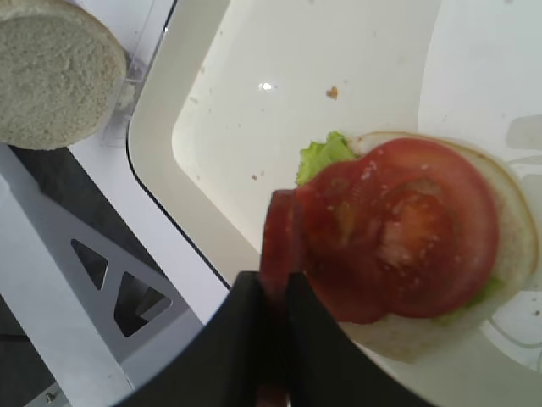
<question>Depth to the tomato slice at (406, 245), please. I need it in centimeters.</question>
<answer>It's 14.5 cm away.</answer>
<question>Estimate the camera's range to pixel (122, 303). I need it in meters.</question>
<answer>0.425 m, roughly.</answer>
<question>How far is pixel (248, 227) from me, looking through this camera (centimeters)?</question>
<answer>Approximately 21.9 cm.</answer>
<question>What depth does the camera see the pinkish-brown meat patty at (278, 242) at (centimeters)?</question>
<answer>Looks like 10.9 cm.</answer>
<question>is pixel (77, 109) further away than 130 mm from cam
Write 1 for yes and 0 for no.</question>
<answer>1</answer>
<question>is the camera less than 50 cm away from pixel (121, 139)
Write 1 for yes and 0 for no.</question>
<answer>1</answer>
